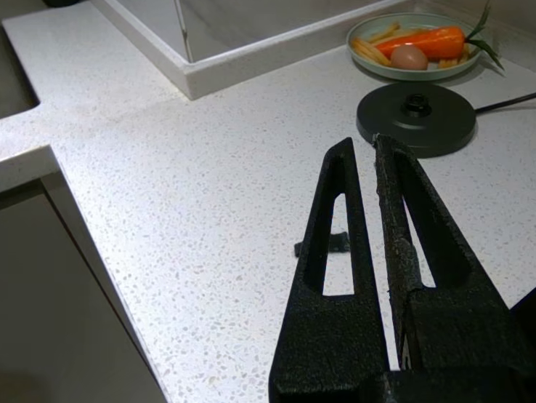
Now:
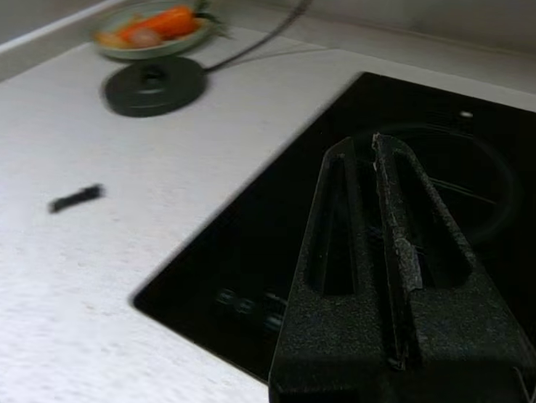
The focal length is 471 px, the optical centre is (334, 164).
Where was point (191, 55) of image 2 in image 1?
[453, 87]
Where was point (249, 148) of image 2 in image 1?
[524, 236]
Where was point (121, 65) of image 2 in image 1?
[377, 83]
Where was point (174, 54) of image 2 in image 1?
[434, 81]
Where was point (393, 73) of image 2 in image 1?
out of view
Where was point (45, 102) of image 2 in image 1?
[297, 110]
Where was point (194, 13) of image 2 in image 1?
[467, 38]
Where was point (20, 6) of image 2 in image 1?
[294, 2]
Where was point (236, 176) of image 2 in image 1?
[507, 273]
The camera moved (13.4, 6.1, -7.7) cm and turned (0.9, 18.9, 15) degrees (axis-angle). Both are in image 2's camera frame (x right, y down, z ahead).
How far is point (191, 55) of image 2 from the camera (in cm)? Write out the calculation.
In image 1: (453, 87)
Lens distortion: small
Without the rotation = (453, 87) rotated by (-0.9, -18.9, -15) degrees = (274, 89)
Parallax in x = 274 - 191 = 83 px
Pixels from centre = 274 - 334 = -60 px
Depth = (focal length * move right - pixels from centre * move ahead) / parallax = (471 * 13.4 - (-60) * (-7.7)) / 83 = (6311.4 - 462) / 83 = 5849.4 / 83 = 70.5 cm
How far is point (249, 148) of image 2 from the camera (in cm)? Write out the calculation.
In image 1: (524, 236)
Lens distortion: small
Without the rotation = (524, 236) rotated by (-0.9, -18.9, -15) degrees = (373, 209)
Parallax in x = 373 - 249 = 124 px
Pixels from centre = 373 - 334 = 39 px
Depth = (focal length * move right - pixels from centre * move ahead) / parallax = (471 * 13.4 - 39 * (-7.7)) / 124 = (6311.4 - (-300.3)) / 124 = 6611.7 / 124 = 53.3 cm
